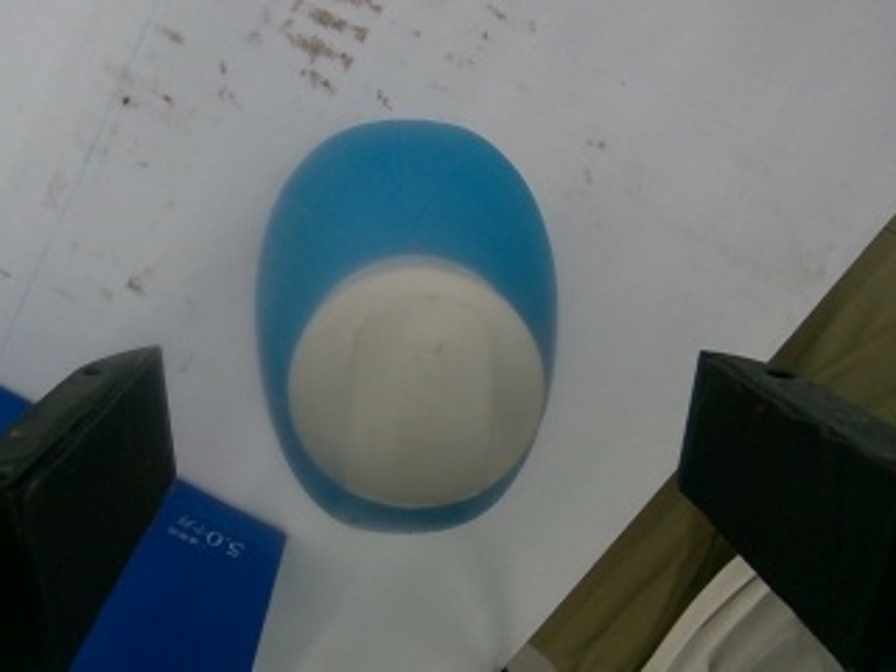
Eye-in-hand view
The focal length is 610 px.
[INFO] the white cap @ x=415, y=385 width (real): 3.1 cm.
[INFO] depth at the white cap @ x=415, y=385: 6.7 cm.
